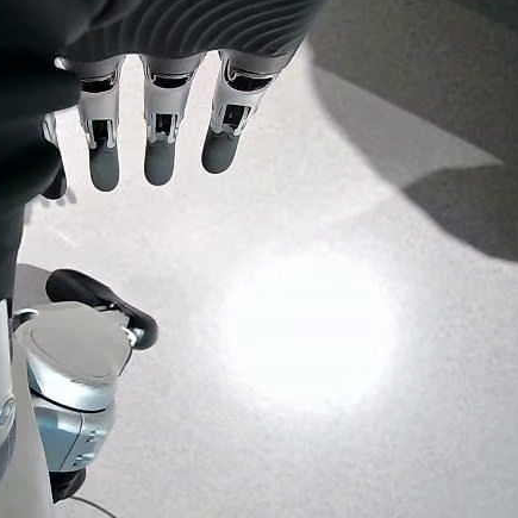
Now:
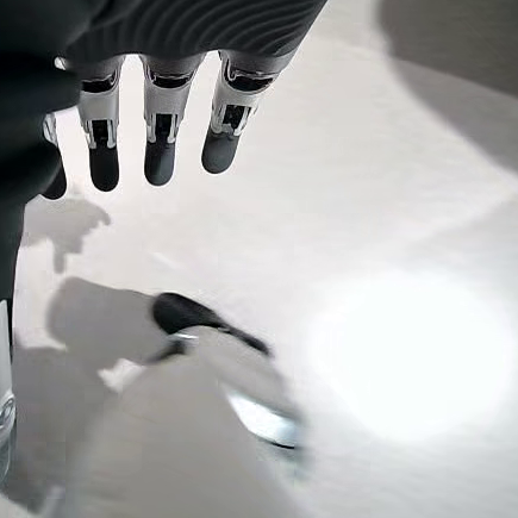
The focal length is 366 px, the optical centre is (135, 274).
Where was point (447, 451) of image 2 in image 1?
[306, 416]
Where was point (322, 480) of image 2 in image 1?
[201, 444]
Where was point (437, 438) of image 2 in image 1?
[299, 405]
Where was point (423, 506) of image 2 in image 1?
[284, 464]
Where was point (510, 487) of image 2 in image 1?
[356, 447]
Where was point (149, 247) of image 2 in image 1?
[51, 221]
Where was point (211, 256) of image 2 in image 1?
[112, 234]
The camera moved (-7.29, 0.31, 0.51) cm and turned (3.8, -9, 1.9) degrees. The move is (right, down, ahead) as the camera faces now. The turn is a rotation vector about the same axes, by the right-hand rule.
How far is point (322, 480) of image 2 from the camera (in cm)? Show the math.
Match in image 1: (201, 444)
Lens distortion: small
With the camera's turn undone = (201, 444) rotated by (-3.8, 9, -1.9) degrees = (273, 479)
Shift in x = 273 - 322 = -49 px
Pixels from centre = 273 - 135 = 138 px
Depth = (focal length * move right - pixels from centre * move ahead) / shift = (366 * (-7.29) - 138 * 0.51) / (-49) = (-2668.14 - 70.38) / (-49) = -2738.52 / (-49) = 55.9 cm
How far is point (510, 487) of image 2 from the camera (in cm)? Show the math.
Match in image 1: (356, 447)
Lens distortion: too large to triangulate
Estimated depth: about 49.5 cm
